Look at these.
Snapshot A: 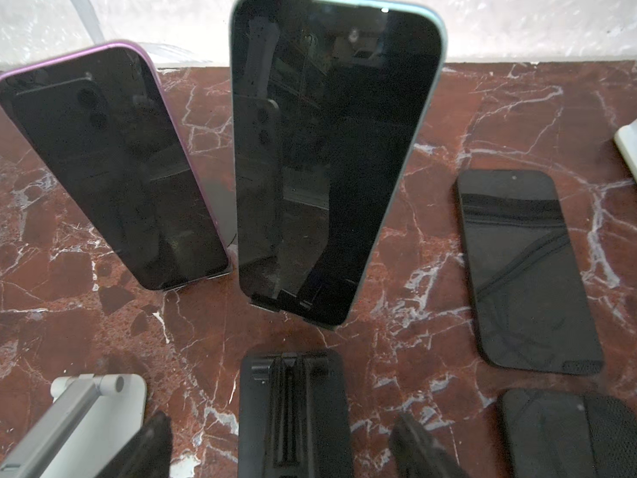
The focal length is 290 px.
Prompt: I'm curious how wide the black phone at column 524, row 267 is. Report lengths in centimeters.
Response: The width across the black phone at column 524, row 267 works out to 7.6 cm.

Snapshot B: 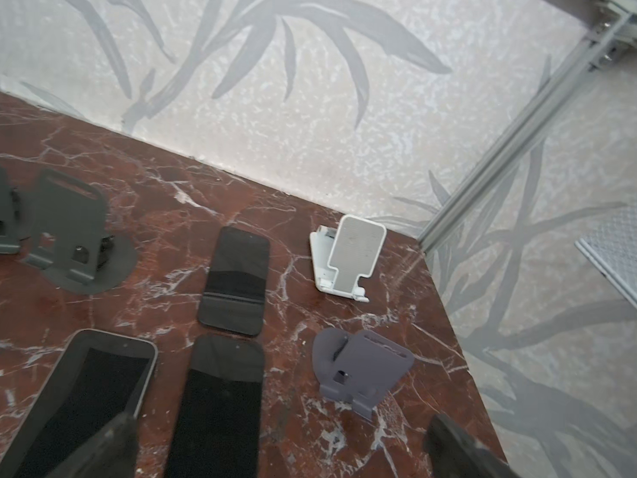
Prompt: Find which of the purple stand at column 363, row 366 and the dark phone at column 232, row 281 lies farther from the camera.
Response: Ranking the purple stand at column 363, row 366 and the dark phone at column 232, row 281 by depth, the farther comes out as the dark phone.

